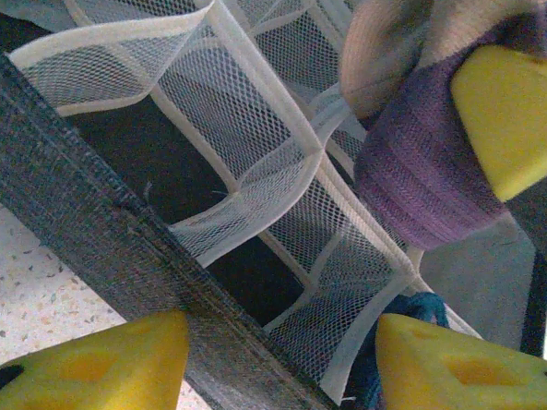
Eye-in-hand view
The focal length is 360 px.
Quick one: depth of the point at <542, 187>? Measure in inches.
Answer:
3.5
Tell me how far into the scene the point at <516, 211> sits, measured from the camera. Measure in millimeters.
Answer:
99
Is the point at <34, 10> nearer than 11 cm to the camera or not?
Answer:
No.
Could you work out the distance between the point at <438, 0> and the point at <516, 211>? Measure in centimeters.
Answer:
6.2
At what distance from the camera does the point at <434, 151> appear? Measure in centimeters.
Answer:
11.3
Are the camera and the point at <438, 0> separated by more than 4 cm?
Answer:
Yes.
